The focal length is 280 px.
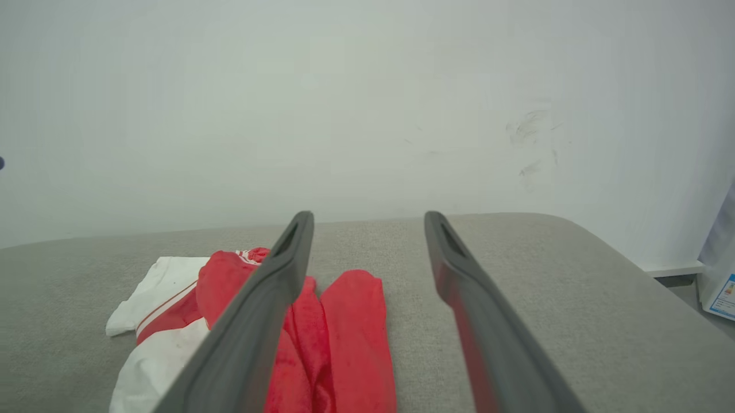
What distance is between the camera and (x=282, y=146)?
1.933 ft

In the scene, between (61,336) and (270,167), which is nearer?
(61,336)

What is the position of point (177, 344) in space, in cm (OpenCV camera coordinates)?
(-15.3, 11.4, 22.1)

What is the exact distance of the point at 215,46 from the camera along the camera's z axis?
1.697 ft

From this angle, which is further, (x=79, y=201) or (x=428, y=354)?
(x=79, y=201)

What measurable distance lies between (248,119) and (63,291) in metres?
0.395

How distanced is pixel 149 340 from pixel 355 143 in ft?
1.512

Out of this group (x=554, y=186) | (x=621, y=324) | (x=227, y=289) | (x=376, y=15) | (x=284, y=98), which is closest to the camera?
(x=227, y=289)

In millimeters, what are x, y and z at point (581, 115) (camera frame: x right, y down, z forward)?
(434, -178, 553)

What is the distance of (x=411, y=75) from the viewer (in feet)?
1.749

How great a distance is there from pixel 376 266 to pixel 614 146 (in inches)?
23.39

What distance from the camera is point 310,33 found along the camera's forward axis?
508 mm

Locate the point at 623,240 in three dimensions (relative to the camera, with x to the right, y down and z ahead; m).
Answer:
(0.628, 0.090, 0.662)

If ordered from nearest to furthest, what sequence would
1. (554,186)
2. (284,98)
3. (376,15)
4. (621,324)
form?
(621,324) → (376,15) → (284,98) → (554,186)

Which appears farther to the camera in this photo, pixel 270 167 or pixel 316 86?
pixel 270 167

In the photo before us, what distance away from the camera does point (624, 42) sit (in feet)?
1.636

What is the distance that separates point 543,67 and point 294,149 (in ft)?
1.680

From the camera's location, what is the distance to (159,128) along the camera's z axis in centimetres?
57.8

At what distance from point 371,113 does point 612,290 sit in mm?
462

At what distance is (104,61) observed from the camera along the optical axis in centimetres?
52.8

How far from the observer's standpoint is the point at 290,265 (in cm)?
8.1

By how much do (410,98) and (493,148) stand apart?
7.96 inches

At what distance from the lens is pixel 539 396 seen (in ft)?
0.167
